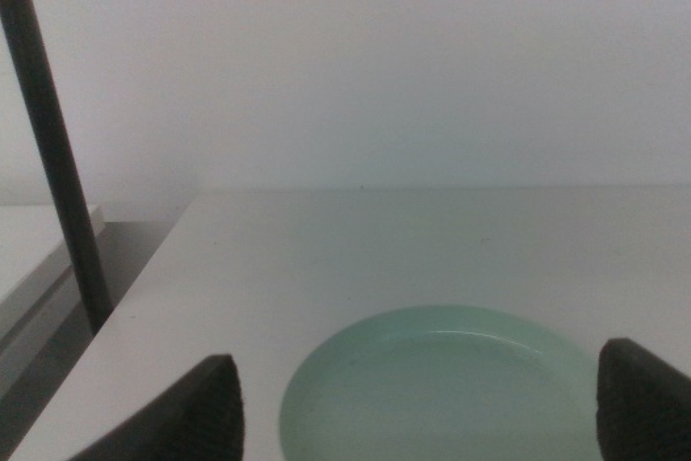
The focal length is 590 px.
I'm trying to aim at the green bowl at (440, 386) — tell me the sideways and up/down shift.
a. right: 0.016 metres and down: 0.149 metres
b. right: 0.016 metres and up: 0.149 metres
a. right: 0.016 metres and down: 0.149 metres
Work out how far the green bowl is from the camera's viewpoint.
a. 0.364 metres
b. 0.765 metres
a. 0.364 metres
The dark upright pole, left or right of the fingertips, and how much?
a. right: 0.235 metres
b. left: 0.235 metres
b. left: 0.235 metres
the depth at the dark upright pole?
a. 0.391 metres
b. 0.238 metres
a. 0.391 metres
